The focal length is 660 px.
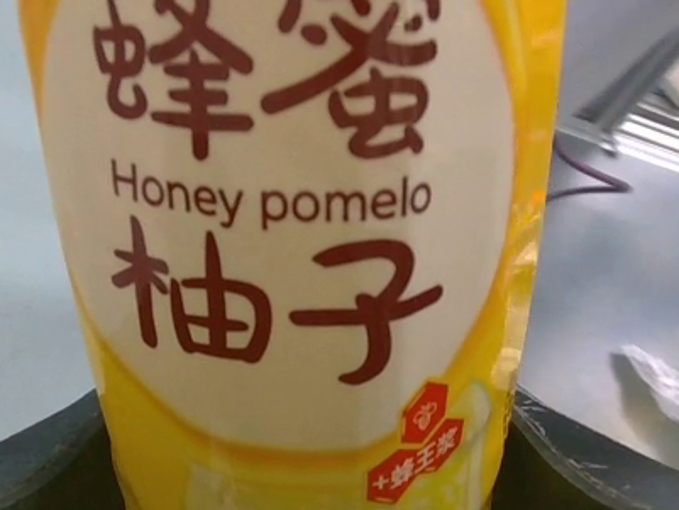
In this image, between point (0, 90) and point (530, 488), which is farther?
point (0, 90)

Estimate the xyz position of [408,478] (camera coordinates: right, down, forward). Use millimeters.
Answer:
(8, 27, 80)

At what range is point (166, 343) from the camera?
2.83 inches

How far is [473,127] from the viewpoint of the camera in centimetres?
6.4

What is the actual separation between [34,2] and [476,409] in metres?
0.066

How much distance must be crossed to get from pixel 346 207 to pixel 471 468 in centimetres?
4.4

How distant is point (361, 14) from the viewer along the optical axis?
56mm

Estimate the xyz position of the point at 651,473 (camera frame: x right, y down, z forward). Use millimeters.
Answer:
(38, 27, 81)

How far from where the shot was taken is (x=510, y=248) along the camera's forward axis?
0.075 m

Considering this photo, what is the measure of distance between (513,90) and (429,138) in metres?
0.011

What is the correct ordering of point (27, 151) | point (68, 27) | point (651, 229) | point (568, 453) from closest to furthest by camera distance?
point (68, 27) → point (568, 453) → point (27, 151) → point (651, 229)

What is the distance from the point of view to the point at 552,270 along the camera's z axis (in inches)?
26.36

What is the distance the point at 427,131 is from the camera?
0.062 meters

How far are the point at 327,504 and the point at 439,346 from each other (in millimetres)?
24

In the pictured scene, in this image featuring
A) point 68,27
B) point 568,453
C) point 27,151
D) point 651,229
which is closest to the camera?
point 68,27

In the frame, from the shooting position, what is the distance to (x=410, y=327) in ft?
0.231

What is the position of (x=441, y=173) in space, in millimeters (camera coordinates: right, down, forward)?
(10, -8, 65)

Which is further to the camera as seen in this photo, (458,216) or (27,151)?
(27,151)

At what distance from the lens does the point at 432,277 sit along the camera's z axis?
6.9 centimetres

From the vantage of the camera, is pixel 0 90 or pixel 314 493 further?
pixel 0 90

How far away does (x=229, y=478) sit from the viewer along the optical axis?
7.8 centimetres

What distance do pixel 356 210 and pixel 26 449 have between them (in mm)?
60

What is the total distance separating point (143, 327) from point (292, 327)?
0.058ft
